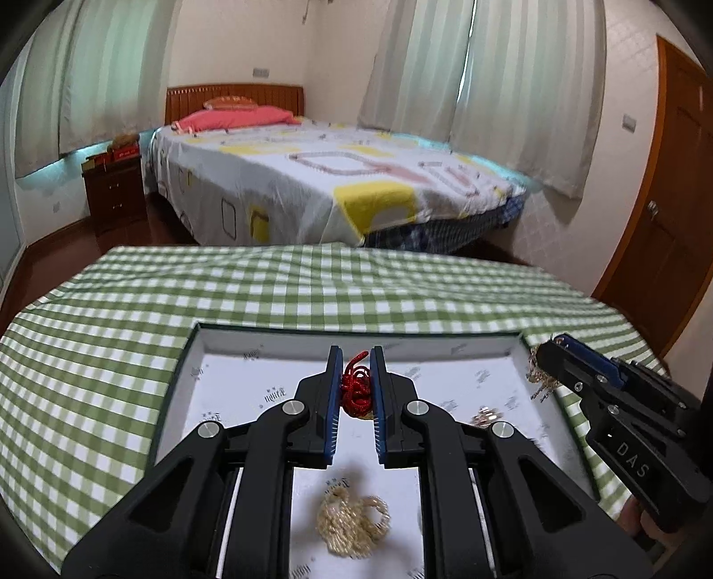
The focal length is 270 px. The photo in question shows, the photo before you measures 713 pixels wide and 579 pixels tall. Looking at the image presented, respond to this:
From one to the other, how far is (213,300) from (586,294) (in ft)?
6.252

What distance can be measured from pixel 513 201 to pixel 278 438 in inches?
61.14

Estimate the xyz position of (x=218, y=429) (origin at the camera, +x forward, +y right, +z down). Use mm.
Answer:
(65, -40, 41)

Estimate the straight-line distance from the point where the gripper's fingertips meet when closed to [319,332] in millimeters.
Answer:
109

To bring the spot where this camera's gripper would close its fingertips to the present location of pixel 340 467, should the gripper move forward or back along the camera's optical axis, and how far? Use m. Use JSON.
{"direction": "forward", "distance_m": 0.036}

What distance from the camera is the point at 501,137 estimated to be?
4.160 feet

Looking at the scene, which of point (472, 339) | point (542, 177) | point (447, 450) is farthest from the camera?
point (542, 177)

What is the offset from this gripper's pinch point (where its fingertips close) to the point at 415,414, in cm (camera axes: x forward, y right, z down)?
(-5.5, 1.8, 0.4)

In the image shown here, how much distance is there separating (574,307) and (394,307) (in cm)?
38.6

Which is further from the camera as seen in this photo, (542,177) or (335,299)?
(542,177)

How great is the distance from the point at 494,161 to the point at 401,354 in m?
1.578

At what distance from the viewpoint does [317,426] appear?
0.240 ft

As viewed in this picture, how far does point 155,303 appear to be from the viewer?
0.259m

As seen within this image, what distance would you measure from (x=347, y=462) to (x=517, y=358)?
0.701ft

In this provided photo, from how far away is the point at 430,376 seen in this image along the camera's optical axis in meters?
0.246

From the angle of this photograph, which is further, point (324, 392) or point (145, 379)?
point (145, 379)

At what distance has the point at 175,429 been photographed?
15.1 cm

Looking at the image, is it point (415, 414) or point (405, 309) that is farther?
point (405, 309)

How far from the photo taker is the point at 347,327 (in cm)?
28.8

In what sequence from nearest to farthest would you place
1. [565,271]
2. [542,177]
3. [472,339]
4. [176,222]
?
[472,339] < [542,177] < [565,271] < [176,222]

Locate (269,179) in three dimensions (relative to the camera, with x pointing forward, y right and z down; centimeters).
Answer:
(52.7, -18.4, -22.8)

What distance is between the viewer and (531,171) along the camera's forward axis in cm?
126.3

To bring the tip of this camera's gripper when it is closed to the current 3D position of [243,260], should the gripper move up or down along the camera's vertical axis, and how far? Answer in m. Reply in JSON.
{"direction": "up", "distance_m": 0.072}

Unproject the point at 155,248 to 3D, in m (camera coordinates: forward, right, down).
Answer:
(0.396, -0.364, -0.071)

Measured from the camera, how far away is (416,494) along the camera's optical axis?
154mm

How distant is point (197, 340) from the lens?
0.210 metres

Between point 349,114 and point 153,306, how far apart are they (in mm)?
2341
